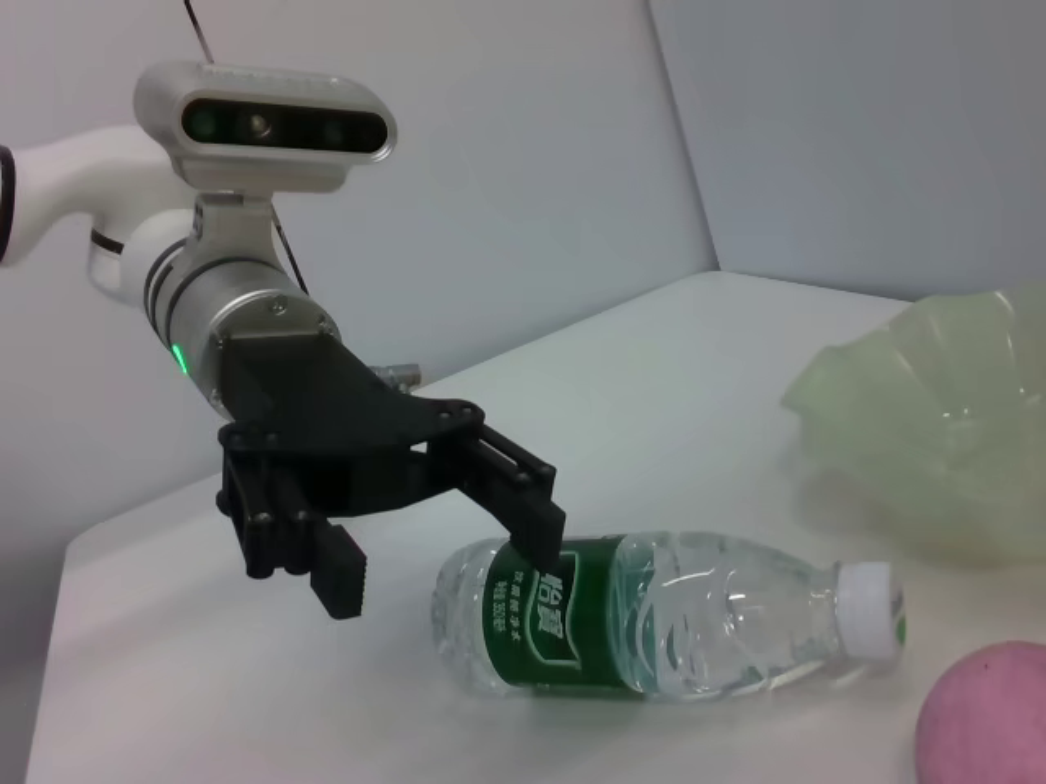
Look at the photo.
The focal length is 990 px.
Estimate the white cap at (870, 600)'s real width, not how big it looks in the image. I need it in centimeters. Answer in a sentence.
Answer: The white cap at (870, 600) is approximately 2.2 cm in width.
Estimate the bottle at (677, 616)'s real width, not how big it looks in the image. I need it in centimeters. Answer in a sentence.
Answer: The bottle at (677, 616) is approximately 6.0 cm in width.
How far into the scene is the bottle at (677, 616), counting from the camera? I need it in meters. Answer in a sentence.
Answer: The bottle at (677, 616) is at a depth of 0.354 m.
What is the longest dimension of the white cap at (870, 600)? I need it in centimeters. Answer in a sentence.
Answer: The longest side of the white cap at (870, 600) is approximately 3.2 cm.
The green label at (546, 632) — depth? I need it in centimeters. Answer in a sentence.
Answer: In camera coordinates, the green label at (546, 632) has a depth of 37.0 cm.
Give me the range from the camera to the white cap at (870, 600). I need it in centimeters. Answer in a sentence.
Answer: The white cap at (870, 600) sits 33.6 cm from the camera.
